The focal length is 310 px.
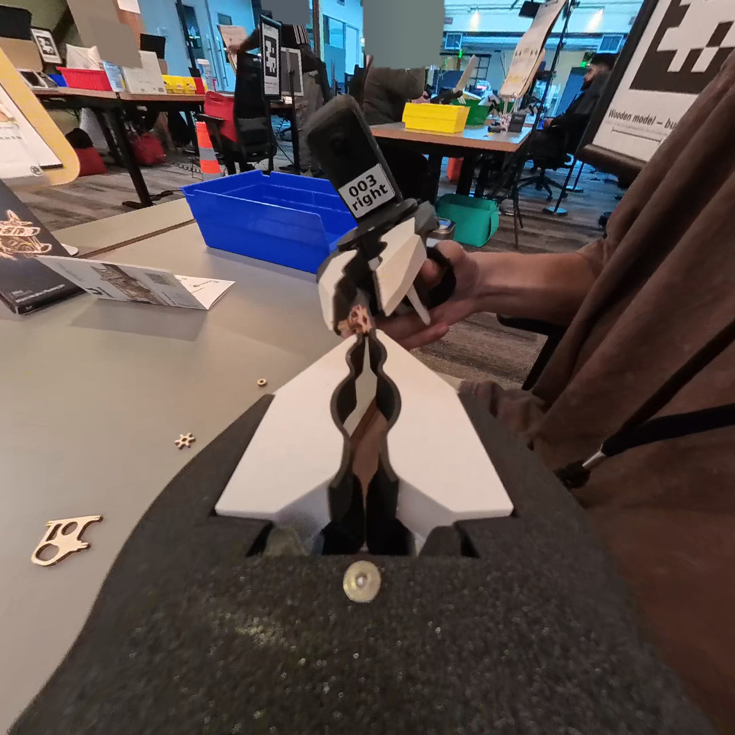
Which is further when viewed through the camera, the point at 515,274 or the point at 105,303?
the point at 105,303

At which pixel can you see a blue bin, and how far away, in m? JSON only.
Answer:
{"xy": [270, 214], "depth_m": 0.482}

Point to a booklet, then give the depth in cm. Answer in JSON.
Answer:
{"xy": [135, 280], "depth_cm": 37.9}

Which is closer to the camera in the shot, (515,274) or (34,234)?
(515,274)

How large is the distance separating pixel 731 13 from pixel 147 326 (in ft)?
2.403

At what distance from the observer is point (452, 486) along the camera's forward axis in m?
0.069

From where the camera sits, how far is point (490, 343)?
1500 mm

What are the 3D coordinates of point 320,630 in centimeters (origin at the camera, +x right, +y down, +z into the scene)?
(-0.7, 3.8, 4.5)

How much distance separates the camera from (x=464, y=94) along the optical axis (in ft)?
7.721

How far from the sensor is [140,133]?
13.236 ft

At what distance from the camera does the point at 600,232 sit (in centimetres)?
292.1

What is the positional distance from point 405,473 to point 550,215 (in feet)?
13.205

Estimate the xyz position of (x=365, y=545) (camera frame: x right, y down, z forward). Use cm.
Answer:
(-0.2, 13.1, 22.7)

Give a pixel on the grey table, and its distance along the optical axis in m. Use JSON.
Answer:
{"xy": [119, 378], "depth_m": 0.326}

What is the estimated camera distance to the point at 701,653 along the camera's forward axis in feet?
0.416

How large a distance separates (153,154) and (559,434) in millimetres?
5503

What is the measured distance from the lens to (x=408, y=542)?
0.224 m

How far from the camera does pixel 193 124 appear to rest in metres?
4.426

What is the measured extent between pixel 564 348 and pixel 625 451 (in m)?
0.125

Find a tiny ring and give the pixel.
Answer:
(261, 383)

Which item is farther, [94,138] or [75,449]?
[94,138]
